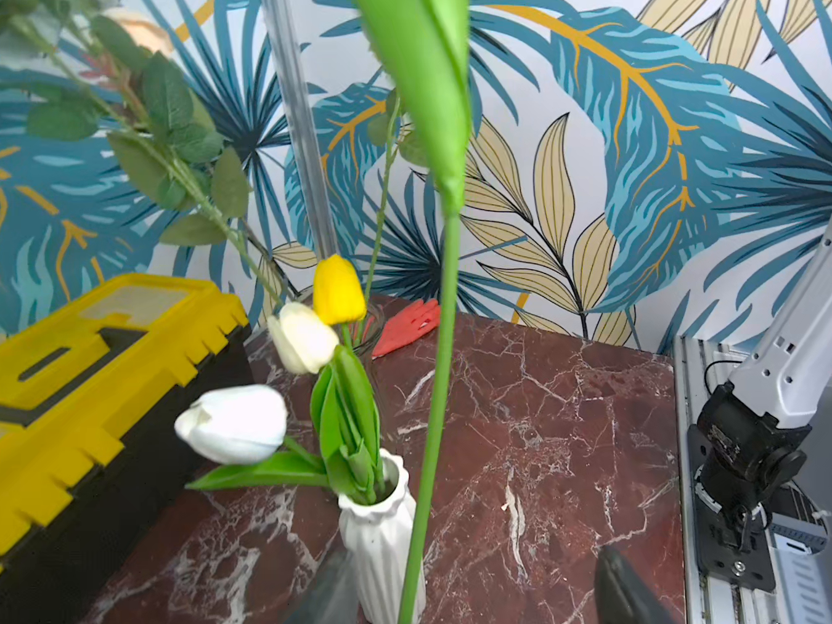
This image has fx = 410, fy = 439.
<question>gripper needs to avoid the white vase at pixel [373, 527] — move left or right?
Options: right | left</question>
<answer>right</answer>
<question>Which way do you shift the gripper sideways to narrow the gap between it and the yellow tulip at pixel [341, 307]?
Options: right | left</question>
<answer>left</answer>
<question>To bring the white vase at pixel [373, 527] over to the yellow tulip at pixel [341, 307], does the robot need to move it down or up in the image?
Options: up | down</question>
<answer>up</answer>
